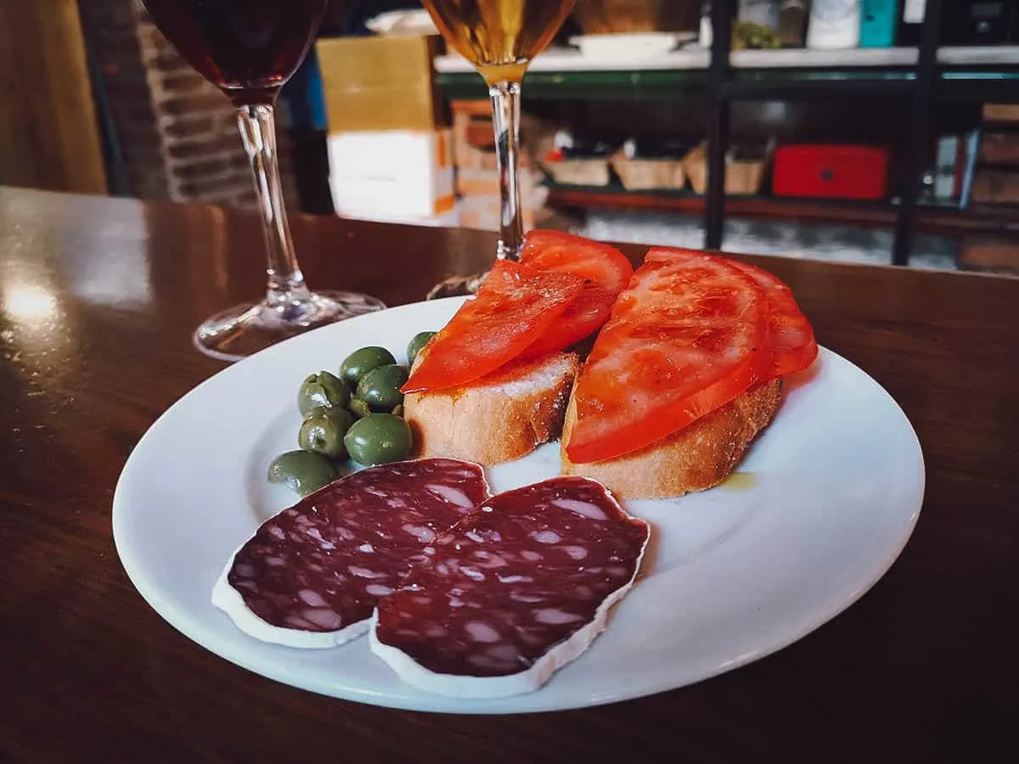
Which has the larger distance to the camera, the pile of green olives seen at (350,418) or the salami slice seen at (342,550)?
pile of green olives
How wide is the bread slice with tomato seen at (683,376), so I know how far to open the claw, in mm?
50
